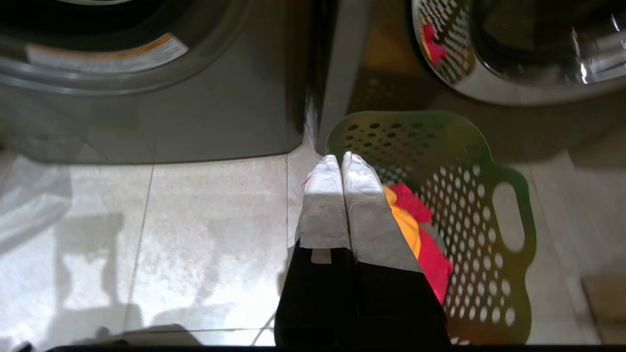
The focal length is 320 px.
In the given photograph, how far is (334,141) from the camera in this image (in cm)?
54.9

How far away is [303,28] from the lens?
482 mm

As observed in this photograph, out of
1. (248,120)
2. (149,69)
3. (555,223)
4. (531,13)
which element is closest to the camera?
(531,13)

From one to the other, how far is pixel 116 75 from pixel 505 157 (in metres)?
0.881

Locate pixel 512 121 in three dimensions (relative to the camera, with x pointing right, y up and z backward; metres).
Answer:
(0.411, 0.117, -0.643)

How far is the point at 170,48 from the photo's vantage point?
1.638 ft

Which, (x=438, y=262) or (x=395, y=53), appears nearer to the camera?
(x=395, y=53)

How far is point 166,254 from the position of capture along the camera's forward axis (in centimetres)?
71.5

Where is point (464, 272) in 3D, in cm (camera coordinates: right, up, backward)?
(27.6, -17.2, -57.2)

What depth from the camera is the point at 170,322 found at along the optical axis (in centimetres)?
66.0

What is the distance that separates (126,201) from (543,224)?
1.055 meters

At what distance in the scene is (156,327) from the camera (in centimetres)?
65.5

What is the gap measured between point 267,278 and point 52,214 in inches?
20.72

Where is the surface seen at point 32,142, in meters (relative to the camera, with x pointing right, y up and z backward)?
(-0.601, 0.076, -0.668)

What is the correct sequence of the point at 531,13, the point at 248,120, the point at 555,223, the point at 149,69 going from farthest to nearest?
the point at 555,223 → the point at 248,120 → the point at 149,69 → the point at 531,13

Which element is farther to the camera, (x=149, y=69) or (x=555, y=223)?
(x=555, y=223)

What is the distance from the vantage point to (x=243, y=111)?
63.1cm

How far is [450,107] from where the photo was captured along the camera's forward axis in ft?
1.981

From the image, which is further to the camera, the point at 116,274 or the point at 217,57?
the point at 116,274

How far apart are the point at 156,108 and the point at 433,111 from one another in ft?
1.654

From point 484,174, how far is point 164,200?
696 mm

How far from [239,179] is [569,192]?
0.895m

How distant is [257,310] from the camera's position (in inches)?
26.91
